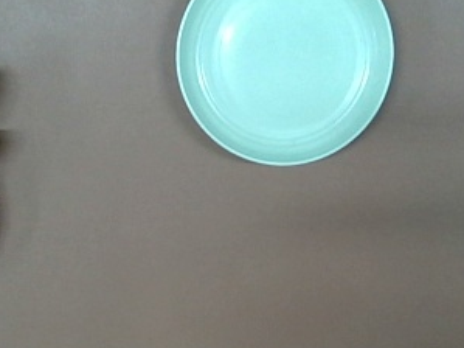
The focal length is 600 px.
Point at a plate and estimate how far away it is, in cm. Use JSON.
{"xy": [286, 42], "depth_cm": 56.8}
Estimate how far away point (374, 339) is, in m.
0.646
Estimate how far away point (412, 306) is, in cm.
63.7
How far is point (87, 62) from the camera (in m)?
0.577
